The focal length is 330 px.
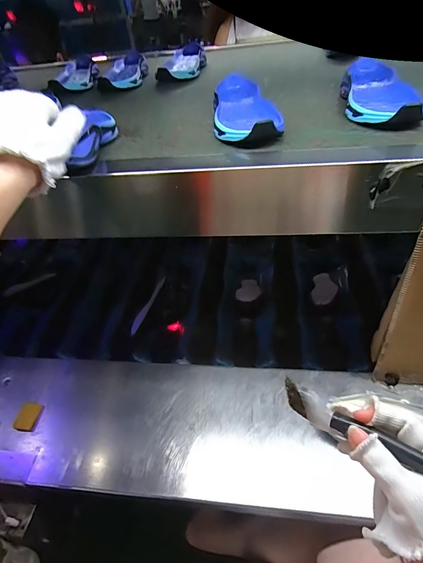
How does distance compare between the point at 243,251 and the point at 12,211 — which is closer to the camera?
the point at 12,211

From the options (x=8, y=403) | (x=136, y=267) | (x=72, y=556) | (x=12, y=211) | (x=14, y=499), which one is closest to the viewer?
(x=12, y=211)

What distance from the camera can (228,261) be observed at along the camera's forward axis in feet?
3.20

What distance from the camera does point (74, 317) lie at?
0.86 metres

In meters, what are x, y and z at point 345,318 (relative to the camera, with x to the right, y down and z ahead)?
(0.327, 0.090, 0.815)

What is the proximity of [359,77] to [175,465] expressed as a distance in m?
0.70

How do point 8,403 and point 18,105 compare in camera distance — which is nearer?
point 18,105

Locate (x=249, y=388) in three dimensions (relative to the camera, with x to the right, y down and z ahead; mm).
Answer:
(74, 207, 646)

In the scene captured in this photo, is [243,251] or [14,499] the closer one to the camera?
[14,499]

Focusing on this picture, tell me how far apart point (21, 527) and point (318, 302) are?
692 millimetres

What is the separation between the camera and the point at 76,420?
2.088ft

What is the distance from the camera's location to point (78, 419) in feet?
2.09

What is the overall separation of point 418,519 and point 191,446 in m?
0.40

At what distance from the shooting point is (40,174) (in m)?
0.33

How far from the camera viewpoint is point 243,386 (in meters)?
0.65

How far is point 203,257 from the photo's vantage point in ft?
3.25

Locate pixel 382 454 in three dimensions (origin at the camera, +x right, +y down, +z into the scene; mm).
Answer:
(138, 139, 269)

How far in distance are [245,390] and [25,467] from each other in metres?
0.41

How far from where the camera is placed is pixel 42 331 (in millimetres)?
918

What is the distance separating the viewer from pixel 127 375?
70.4 centimetres

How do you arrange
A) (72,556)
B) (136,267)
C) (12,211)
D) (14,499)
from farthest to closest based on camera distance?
(136,267) → (72,556) → (14,499) → (12,211)

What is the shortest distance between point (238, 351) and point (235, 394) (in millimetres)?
164

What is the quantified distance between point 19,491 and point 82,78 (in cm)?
88.3
